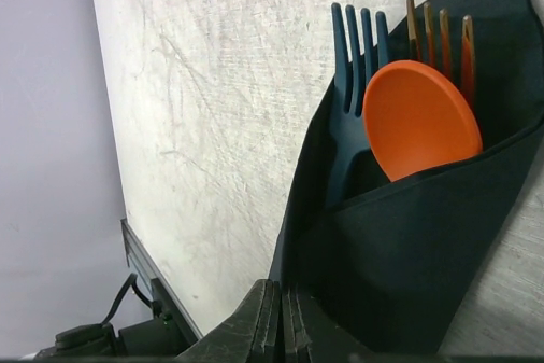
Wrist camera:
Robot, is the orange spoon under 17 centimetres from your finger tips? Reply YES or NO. YES.
